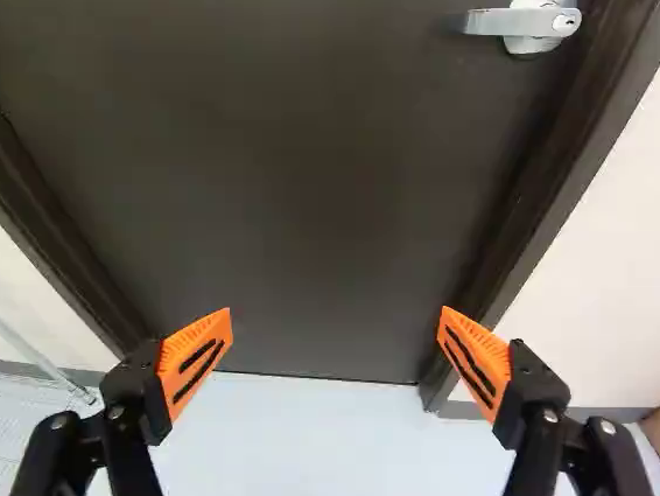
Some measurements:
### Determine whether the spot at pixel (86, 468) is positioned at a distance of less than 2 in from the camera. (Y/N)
N

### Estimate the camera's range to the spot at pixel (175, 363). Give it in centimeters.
about 12.8 cm

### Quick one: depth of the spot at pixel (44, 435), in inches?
about 3.7 in

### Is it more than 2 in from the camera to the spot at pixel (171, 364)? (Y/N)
Y

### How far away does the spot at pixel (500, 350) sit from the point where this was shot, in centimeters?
about 13.5 cm

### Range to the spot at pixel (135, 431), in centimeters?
about 9.8 cm

